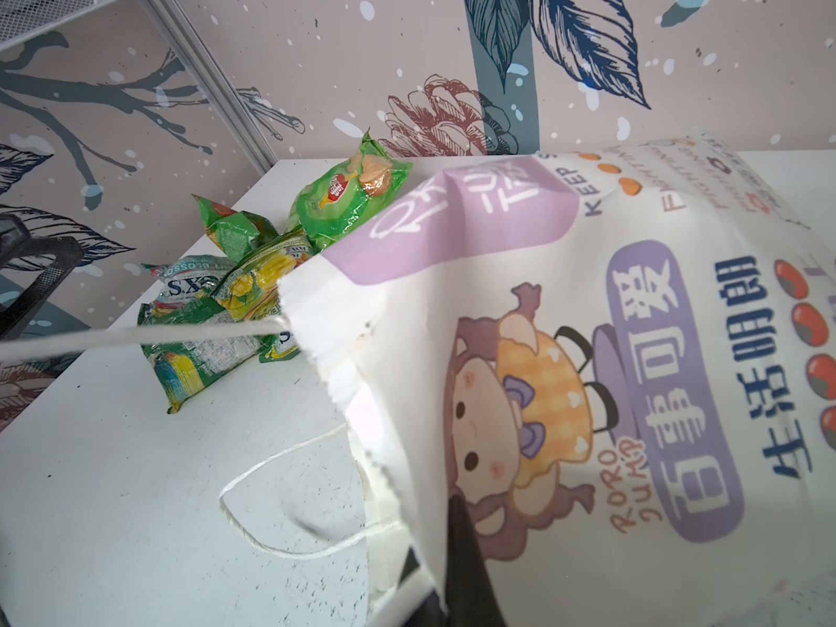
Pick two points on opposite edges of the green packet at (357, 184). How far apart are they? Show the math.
Actual size ≈ 14.4 cm
Opposite edges: (305, 232), (389, 157)
Size in the image = √((389 - 305)² + (232 - 157)²) = 113 px
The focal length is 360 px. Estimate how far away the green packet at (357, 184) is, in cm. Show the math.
Distance from the camera = focal length × actual size / size in the image = 360 × 14.4 / 113 = 45.9 cm
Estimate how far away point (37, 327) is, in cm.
56.8
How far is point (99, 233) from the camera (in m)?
0.613
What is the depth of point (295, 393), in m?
0.394
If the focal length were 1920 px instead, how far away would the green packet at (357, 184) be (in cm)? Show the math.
Distance from the camera = focal length × actual size / size in the image = 1920 × 14.4 / 113 = 244.7 cm
